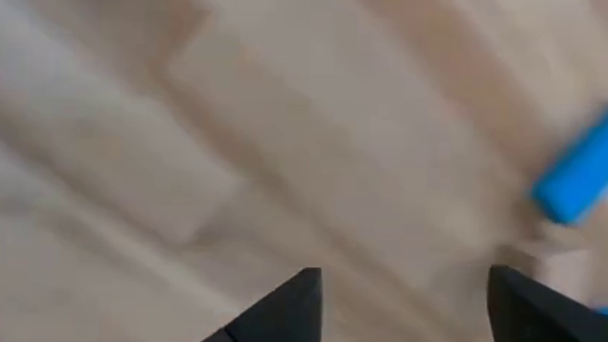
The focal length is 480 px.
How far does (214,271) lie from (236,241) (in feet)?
0.051

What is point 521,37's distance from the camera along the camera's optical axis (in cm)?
22.7

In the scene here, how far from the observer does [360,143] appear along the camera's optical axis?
214 mm

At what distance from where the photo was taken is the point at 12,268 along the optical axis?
0.188m

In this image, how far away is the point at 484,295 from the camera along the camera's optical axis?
0.242 meters

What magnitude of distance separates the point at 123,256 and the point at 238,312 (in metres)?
0.053

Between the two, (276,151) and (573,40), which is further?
(573,40)

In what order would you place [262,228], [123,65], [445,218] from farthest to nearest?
[445,218] > [262,228] > [123,65]

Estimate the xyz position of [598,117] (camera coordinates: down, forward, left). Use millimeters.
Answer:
(-30, 245, -163)

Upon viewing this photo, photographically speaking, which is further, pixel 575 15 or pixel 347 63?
pixel 575 15

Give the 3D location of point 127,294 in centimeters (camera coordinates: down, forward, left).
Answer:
(5.1, 19.9, 7.1)

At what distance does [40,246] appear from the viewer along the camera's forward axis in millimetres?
189

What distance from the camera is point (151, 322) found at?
0.203 metres

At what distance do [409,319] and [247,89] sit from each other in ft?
0.448

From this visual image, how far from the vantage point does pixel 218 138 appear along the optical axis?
0.199 meters

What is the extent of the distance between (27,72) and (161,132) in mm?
48

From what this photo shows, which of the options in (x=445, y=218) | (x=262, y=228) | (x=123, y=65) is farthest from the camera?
(x=445, y=218)

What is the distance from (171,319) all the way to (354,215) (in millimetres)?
91

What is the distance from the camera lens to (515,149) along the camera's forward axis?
23.4 centimetres

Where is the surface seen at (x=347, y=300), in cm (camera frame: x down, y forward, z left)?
(6.2, 22.3, -2.1)

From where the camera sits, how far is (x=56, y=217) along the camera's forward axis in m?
0.189

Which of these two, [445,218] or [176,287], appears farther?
[445,218]

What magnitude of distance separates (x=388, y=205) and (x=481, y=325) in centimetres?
9.2
